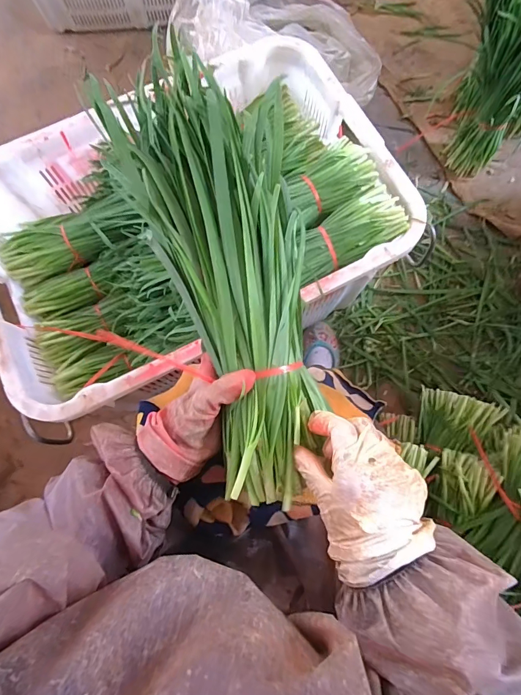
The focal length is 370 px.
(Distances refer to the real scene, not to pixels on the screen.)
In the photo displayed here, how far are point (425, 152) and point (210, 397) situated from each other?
1.044m

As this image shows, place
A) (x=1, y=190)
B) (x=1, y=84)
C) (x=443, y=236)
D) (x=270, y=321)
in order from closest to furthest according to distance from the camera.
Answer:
(x=270, y=321)
(x=1, y=190)
(x=443, y=236)
(x=1, y=84)

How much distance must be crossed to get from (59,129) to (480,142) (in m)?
0.965

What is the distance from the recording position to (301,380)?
1.062 ft

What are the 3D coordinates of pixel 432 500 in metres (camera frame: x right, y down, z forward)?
(0.313, 0.279, 0.673)

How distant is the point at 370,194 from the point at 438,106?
747mm

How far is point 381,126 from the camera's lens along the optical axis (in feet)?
3.554

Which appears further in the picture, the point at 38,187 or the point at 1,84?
the point at 1,84

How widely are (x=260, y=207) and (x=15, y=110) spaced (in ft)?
3.721

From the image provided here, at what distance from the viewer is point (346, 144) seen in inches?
24.71

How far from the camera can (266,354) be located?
315mm

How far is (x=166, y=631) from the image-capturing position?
0.704 feet

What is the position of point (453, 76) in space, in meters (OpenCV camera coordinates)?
(0.577, -0.809, 1.107)

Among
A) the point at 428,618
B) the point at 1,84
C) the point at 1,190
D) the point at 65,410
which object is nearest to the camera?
the point at 428,618

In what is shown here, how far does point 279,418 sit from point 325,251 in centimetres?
34.3

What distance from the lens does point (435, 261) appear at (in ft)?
3.071

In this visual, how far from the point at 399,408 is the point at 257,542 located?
0.554 meters

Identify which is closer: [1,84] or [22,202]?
[22,202]

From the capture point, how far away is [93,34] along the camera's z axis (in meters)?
1.165

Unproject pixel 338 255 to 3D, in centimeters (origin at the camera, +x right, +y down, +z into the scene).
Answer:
(12.2, -14.4, 57.8)

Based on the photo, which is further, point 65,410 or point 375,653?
point 65,410

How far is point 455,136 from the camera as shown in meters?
1.033

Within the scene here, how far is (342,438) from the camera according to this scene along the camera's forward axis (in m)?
0.275
